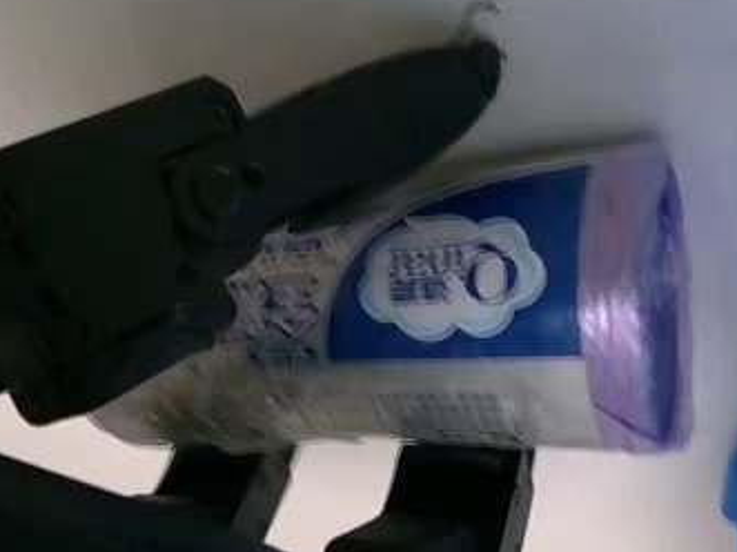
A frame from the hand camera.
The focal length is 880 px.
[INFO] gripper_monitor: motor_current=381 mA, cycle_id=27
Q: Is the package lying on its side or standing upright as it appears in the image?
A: The package appears to be lying on its side.
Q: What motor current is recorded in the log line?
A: The recorded motor current is 381 mA.
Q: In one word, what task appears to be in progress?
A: Grasping
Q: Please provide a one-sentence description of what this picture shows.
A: A black robotic gripper is positioned around a roughly cylindrical, pale package with a blue label and a purple end, against a light surface.
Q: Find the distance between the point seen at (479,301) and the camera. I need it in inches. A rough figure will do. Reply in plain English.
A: 5 inches, roughly.
